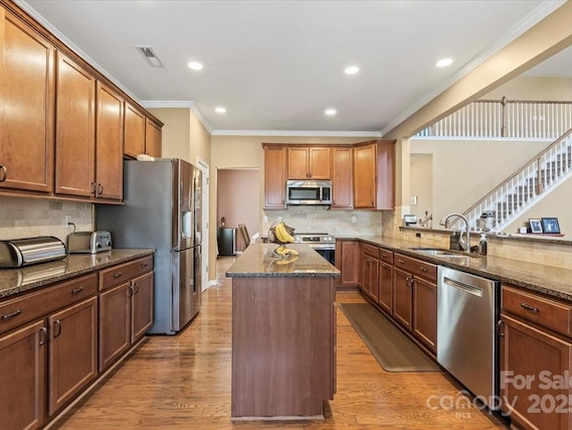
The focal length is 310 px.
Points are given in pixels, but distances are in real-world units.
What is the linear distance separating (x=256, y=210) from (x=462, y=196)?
5.58 metres

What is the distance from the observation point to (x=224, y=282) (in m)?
5.55

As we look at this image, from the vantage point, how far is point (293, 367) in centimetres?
187

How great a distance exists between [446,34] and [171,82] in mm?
2695

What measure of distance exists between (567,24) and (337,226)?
3.93m

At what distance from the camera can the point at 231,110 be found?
435 centimetres

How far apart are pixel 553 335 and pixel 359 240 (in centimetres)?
334

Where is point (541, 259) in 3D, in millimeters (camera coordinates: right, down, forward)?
(1834, 318, 2264)

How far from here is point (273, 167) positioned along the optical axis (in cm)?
527

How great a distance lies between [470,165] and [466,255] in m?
5.31

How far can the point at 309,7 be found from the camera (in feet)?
7.12

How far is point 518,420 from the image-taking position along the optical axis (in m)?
1.74

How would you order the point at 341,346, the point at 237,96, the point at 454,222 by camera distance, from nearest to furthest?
the point at 341,346 < the point at 237,96 < the point at 454,222

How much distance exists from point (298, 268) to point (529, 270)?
4.94 feet

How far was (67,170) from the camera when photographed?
2.30m

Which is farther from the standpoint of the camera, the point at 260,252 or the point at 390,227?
the point at 390,227

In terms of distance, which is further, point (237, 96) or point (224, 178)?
point (224, 178)

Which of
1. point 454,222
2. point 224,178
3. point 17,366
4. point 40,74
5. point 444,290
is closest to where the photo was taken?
point 17,366

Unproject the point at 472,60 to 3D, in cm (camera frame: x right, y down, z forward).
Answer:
(173, -142, 291)

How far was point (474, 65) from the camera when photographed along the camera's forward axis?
2.94 meters

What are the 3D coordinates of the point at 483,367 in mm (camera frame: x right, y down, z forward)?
(1242, 958, 1983)

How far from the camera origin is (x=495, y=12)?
2233mm

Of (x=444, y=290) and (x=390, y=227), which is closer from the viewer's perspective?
(x=444, y=290)
